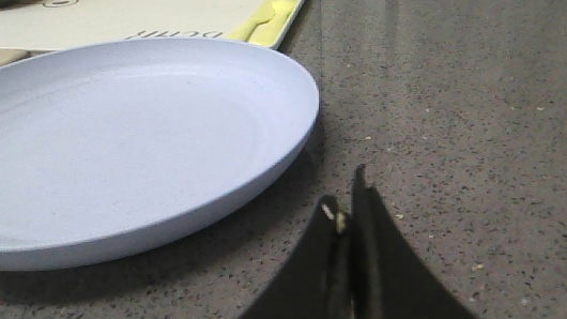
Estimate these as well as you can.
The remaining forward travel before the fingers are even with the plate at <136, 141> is 18.4 centimetres.
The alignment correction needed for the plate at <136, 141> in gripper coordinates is 12.4 centimetres to the left and 6.8 centimetres down.
